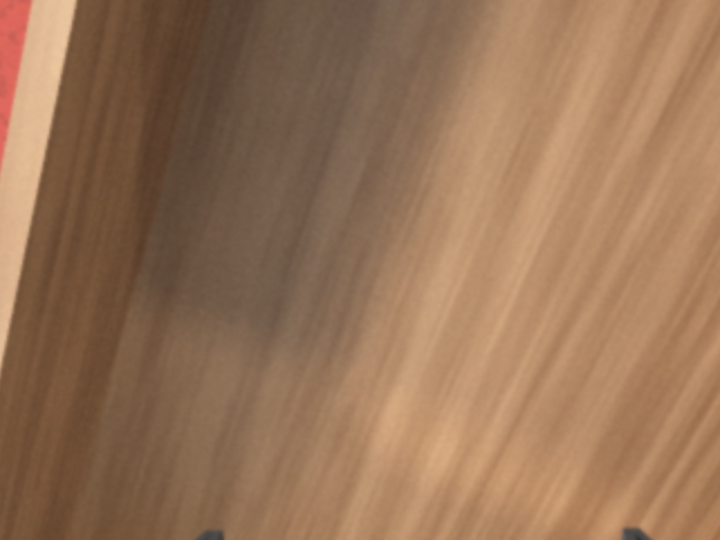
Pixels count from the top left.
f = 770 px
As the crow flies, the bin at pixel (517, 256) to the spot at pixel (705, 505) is 10.1 centimeters.
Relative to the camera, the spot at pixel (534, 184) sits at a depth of 20.4 centimeters.
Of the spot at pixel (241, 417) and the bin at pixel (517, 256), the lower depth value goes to the bin at pixel (517, 256).
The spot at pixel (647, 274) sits 20.7 centimeters from the camera.
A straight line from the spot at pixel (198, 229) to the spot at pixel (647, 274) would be 12.7 centimeters long.
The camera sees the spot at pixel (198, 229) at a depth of 22.5 centimeters.
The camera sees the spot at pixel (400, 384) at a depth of 23.1 centimeters.
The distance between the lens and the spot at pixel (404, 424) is 23.5 centimeters.
